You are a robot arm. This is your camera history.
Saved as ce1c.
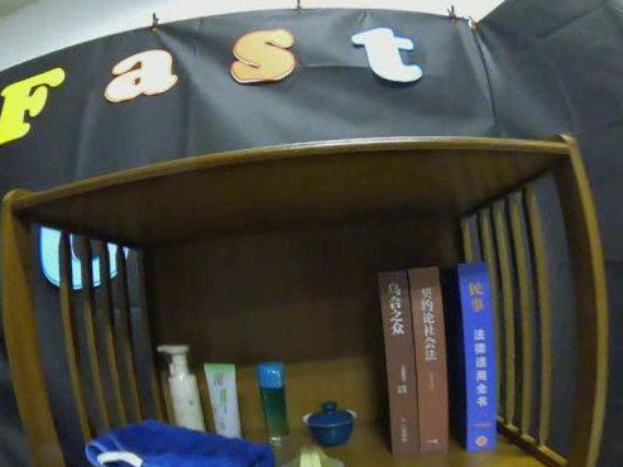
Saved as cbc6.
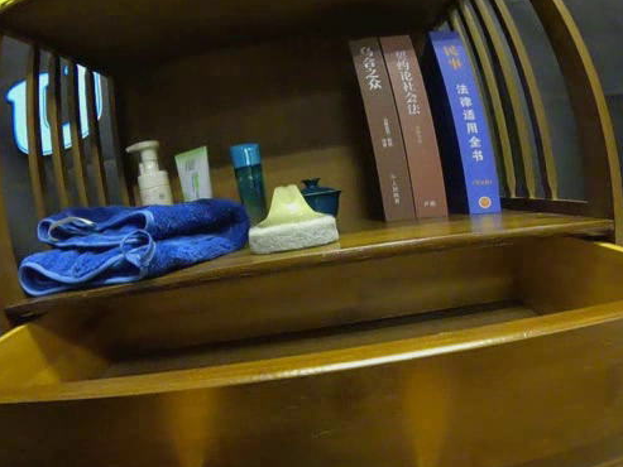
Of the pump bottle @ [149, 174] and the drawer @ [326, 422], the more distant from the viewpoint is the pump bottle.
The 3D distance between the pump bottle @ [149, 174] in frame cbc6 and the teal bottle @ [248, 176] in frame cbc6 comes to 5.6 inches.
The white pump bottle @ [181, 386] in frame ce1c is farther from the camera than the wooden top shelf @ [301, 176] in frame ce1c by 5.4 inches.
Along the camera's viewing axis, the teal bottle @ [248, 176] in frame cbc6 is 21.4 inches out.
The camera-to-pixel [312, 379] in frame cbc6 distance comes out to 4.7 inches.
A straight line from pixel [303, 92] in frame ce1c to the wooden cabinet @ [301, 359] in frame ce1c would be 40.2 inches long.
